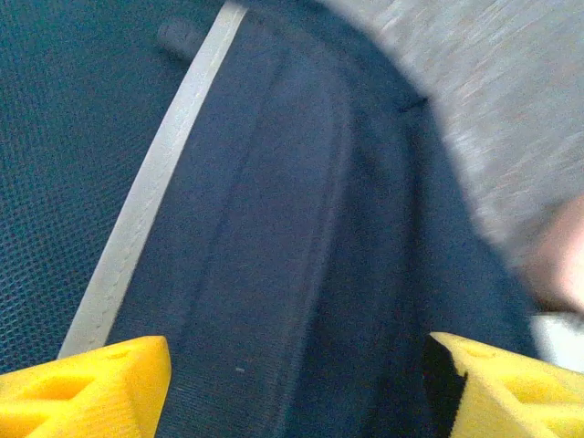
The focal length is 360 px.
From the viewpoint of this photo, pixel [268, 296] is 11.7cm away.
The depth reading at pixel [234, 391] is 10.9cm.
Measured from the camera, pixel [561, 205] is 19.5cm away.
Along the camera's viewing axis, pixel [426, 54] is 20.7cm out.
